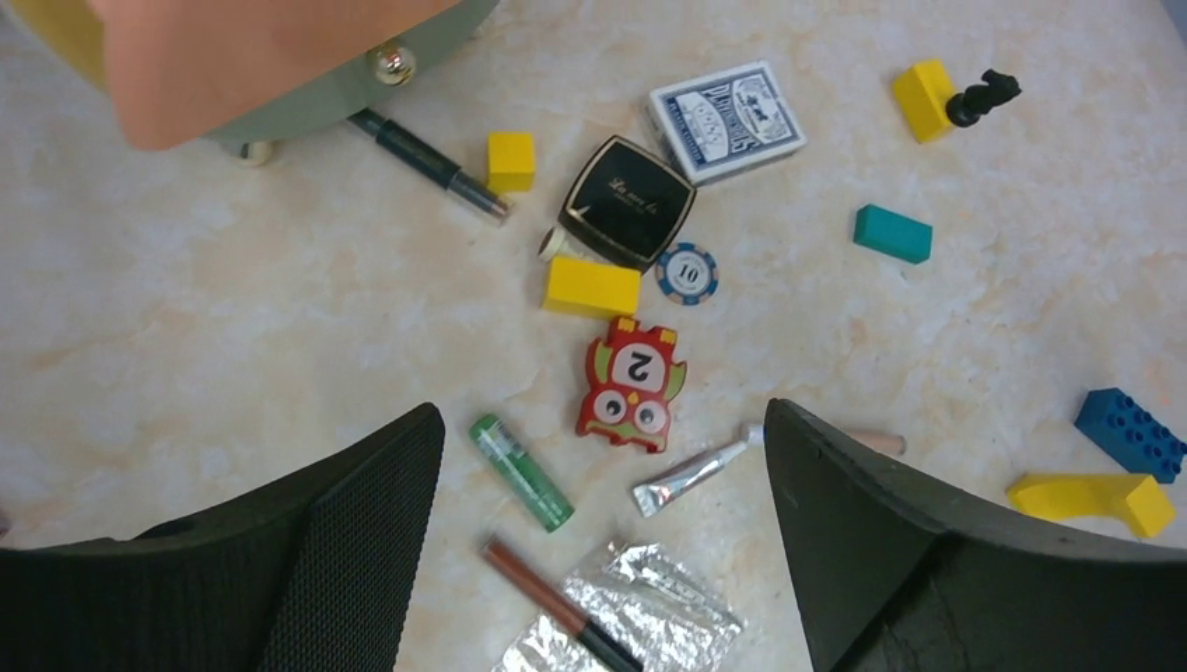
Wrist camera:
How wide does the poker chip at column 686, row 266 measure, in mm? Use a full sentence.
Measured across, the poker chip at column 686, row 266 comes to 39 mm.
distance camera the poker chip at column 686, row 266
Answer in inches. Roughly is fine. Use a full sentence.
Measured from the camera, the poker chip at column 686, row 266 is 15 in away.
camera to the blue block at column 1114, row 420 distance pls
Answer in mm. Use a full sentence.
The distance between the lens and the blue block at column 1114, row 420 is 394 mm.
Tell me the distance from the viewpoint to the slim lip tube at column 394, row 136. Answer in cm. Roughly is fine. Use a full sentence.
The camera sees the slim lip tube at column 394, row 136 at a depth of 34 cm.
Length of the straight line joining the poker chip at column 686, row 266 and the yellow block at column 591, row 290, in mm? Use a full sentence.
The real-world distance between the poker chip at column 686, row 266 and the yellow block at column 591, row 290 is approximately 72 mm.
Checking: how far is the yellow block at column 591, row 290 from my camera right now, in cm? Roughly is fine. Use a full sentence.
The depth of the yellow block at column 591, row 290 is 33 cm.
